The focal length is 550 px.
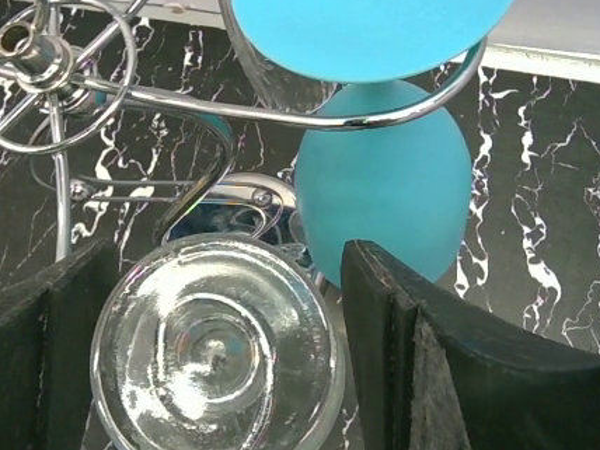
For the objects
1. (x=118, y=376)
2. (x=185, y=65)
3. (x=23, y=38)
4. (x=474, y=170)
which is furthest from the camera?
(x=185, y=65)

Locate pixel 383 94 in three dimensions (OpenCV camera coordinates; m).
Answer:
(0.028, -0.045, 0.188)

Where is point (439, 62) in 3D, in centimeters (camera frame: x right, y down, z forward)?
(3.2, -3.8, 12.8)

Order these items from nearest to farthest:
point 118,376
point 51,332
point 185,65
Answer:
point 51,332
point 118,376
point 185,65

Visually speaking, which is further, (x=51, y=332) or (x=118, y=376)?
(x=118, y=376)

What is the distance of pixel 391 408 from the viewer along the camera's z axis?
10.2 cm

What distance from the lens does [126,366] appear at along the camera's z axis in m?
0.124

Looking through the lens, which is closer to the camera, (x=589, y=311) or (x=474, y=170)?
(x=589, y=311)

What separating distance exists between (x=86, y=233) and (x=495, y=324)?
46.3 cm

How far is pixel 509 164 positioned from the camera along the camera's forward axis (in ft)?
1.547

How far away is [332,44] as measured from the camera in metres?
0.135

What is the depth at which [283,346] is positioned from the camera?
4.93 inches

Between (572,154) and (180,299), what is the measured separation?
1.414 feet

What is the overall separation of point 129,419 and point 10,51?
107 mm

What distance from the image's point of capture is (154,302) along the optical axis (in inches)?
5.00

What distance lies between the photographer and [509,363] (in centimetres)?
6.6

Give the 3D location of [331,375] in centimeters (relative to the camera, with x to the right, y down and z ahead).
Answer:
(0.7, 3.3, 12.5)

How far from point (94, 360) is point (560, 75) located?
0.483 m

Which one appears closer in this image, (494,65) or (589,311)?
(589,311)

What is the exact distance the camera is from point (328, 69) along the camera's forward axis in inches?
5.15

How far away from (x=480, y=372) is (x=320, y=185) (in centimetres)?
15.3

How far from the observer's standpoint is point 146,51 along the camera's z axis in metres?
0.534

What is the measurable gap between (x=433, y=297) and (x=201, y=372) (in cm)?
5.6
